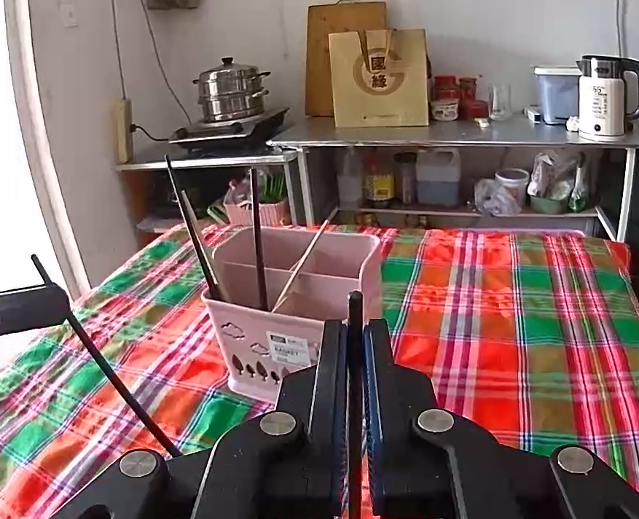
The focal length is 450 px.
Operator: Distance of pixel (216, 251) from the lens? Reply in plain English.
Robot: About 41.9 centimetres.
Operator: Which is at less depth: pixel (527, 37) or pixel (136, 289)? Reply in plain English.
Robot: Pixel (136, 289).
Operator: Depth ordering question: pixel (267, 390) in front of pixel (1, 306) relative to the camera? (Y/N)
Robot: N
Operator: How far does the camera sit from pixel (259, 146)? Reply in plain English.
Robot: I'd estimate 140.9 centimetres.
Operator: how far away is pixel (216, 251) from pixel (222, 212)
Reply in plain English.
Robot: That's roughly 117.0 centimetres.
